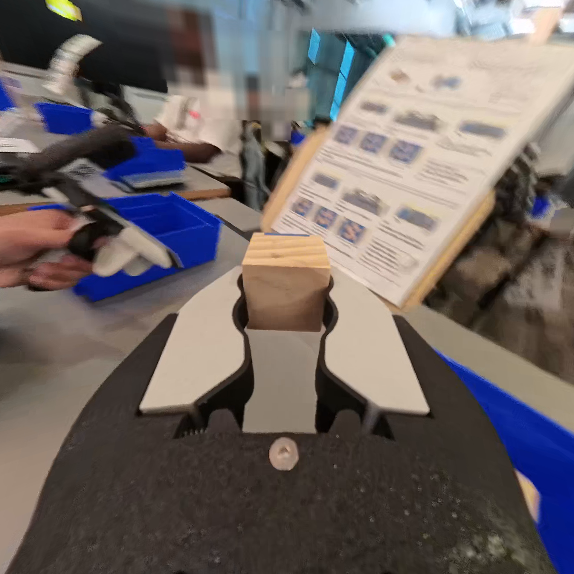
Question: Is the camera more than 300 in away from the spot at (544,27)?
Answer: no

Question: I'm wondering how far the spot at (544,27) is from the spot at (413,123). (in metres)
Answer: about 4.920 m

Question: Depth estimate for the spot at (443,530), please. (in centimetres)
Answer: about 4.0 cm

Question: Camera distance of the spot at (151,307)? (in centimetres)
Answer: about 44.2 cm

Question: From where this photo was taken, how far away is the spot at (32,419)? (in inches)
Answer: about 10.9 in

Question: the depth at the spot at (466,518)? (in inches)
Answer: about 1.6 in

